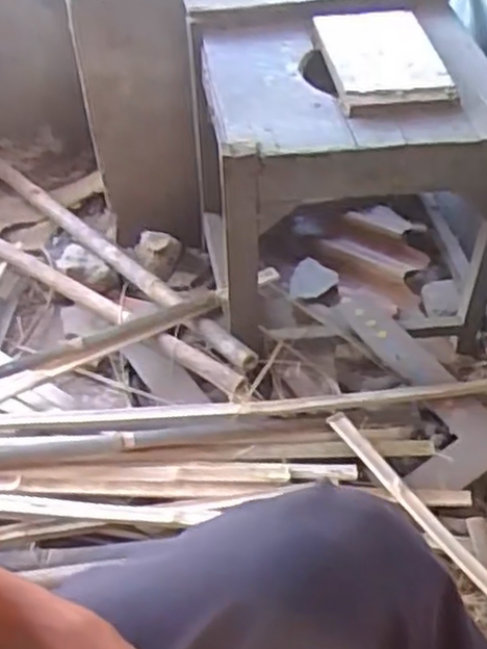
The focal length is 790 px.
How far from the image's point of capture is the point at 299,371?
126.8 cm

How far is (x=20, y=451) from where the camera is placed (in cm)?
111.1

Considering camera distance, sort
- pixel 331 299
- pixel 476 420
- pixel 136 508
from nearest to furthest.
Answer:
pixel 136 508, pixel 476 420, pixel 331 299

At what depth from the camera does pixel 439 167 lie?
104.3cm

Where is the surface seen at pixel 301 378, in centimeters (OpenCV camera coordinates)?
(9.3, 8.7, 126.1)

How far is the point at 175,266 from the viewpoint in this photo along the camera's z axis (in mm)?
1509

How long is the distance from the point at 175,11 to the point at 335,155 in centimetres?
40.9

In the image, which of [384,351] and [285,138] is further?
[384,351]

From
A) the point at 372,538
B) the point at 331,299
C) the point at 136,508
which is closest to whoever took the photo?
the point at 372,538

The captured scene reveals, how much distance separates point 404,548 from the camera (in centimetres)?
43.5

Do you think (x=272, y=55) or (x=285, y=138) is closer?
(x=285, y=138)

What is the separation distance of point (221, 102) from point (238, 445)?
487 mm

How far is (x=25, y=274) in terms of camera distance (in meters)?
1.459

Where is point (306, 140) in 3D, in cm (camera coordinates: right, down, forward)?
(8.3, -23.9, 105.0)

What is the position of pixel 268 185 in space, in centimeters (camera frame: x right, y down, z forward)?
(3.5, -18.5, 107.7)

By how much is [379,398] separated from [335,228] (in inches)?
18.34

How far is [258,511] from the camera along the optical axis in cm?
47.0

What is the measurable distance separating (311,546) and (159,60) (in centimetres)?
108.4

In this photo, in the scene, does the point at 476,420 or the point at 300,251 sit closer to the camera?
the point at 476,420

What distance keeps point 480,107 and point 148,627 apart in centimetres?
89.6

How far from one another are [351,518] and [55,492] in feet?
2.324

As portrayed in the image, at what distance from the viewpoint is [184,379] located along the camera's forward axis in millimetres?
1288

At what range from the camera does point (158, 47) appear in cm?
133.1
